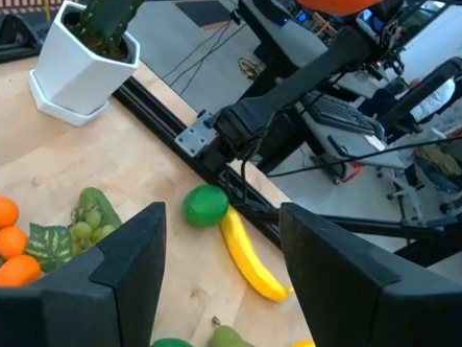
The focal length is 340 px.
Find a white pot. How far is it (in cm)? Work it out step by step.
Position in the image: (77, 78)
Edge pixels: (42, 47), (117, 87)
Span in the image = √((117 − 42)² + (87 − 47)²) = 85 px
True span ≈ 11.8 cm
Distance = focal length × true span / span in the image = 340 × 11.8 / 85 = 47.2 cm
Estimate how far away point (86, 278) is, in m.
0.061
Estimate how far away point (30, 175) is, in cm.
44.5
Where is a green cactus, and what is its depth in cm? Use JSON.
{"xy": [115, 7], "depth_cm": 44.7}
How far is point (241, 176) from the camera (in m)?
0.676
